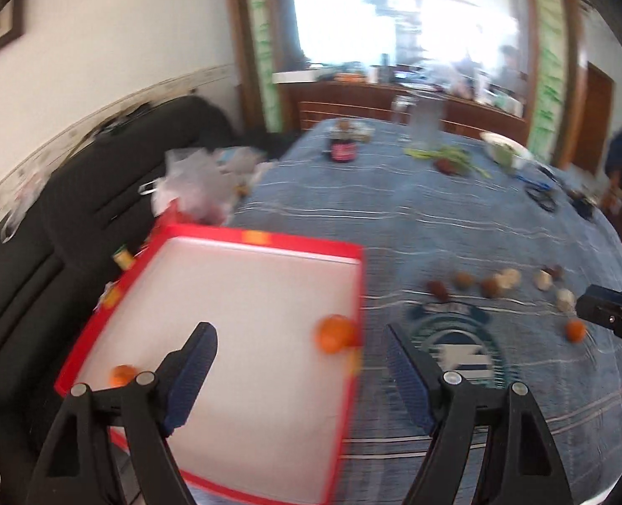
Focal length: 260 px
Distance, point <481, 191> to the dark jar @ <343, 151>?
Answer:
Around 286mm
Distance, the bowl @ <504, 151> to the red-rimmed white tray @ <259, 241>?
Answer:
Around 603mm
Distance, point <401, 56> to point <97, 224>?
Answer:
Around 1500mm
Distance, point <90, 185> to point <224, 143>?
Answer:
Around 715mm
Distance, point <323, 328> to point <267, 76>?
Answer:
Around 1516mm
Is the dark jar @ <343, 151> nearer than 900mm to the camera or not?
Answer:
Yep
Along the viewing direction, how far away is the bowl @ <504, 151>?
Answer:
Around 461mm
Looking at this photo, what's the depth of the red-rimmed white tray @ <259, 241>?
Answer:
Around 302mm
